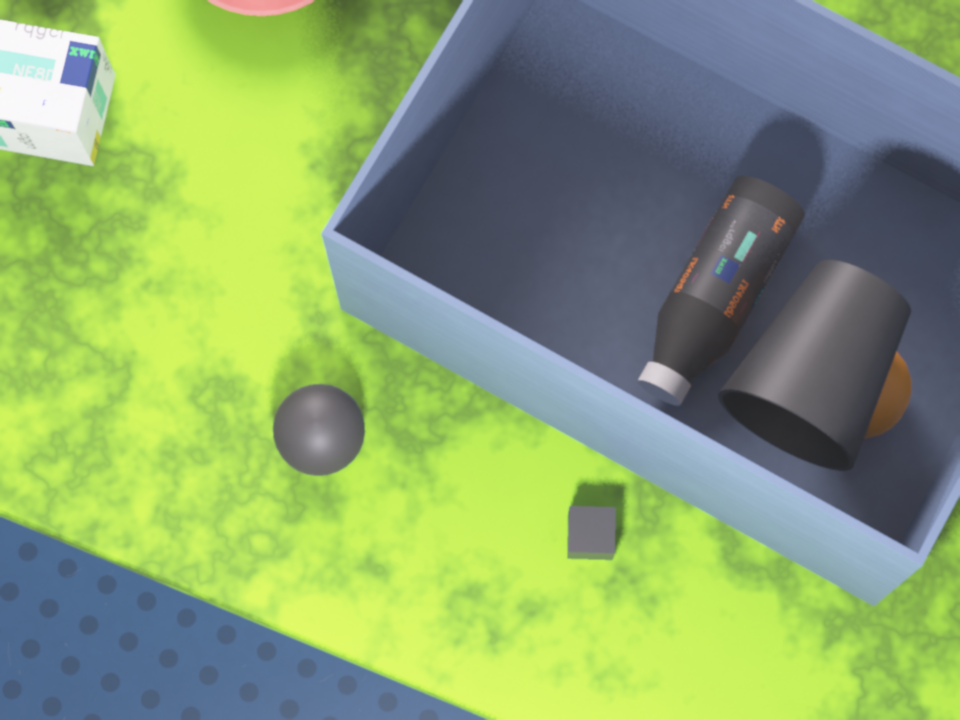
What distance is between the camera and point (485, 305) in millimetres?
1494

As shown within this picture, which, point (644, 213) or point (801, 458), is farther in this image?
point (644, 213)

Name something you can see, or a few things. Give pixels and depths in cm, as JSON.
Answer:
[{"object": "bottle", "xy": [720, 285], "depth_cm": 144.4}, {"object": "ball", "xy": [318, 429], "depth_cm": 142.2}]

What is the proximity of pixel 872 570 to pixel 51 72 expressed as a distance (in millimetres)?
584

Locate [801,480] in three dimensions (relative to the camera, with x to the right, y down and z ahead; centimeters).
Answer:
(19.9, 7.5, 146.6)

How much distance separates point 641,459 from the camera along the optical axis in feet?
4.672

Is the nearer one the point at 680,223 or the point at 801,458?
the point at 801,458

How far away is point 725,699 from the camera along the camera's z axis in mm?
1439

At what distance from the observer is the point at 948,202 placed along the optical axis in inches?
59.33

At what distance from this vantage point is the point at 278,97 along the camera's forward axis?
5.020 ft

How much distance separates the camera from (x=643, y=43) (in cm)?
153.3

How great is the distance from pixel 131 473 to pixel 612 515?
0.987 ft

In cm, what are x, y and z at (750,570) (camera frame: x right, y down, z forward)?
(16.7, 13.0, 145.7)

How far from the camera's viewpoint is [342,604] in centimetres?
145.4

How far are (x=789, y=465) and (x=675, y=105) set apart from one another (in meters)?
0.245

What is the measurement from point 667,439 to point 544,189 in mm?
241

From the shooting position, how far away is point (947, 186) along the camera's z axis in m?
1.493
